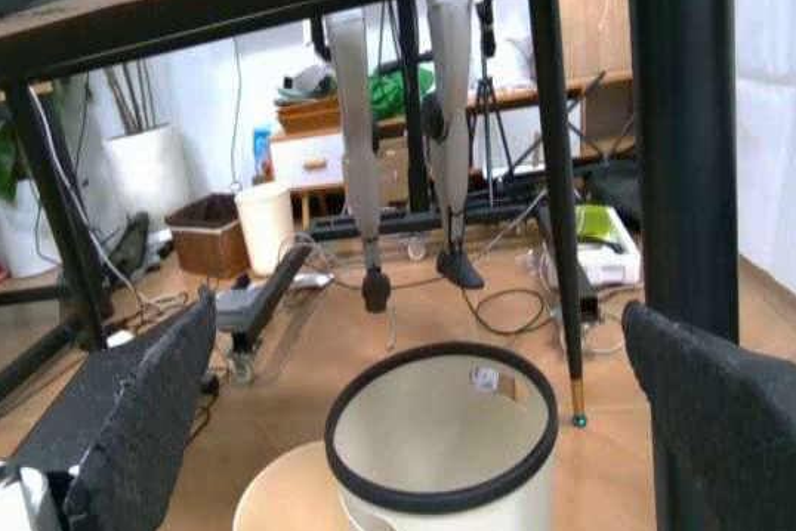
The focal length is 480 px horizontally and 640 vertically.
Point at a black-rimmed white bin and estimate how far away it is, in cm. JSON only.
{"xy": [440, 441], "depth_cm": 58.9}
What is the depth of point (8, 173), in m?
2.48
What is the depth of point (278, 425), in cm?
127.3
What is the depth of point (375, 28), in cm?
239.3
